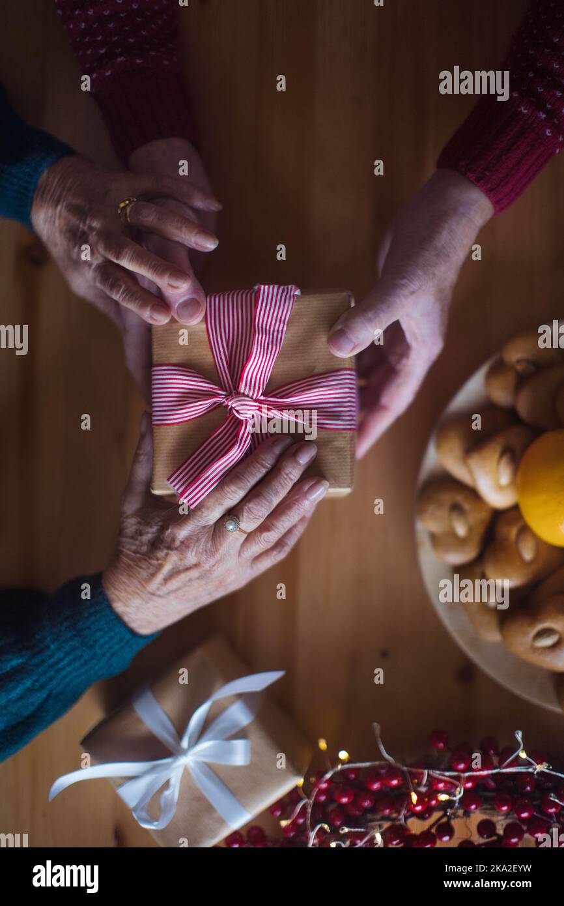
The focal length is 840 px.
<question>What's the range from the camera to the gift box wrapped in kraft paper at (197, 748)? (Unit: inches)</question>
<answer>25.8 inches or so.</answer>
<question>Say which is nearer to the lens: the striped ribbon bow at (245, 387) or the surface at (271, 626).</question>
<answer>I'd say the striped ribbon bow at (245, 387).</answer>
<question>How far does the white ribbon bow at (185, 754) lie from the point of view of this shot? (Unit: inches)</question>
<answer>The white ribbon bow at (185, 754) sits about 25.8 inches away.</answer>
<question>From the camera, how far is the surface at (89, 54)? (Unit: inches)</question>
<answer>25.9 inches.</answer>
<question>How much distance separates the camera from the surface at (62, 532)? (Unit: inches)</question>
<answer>About 28.6 inches.</answer>
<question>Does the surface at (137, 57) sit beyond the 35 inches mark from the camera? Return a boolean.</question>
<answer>false</answer>
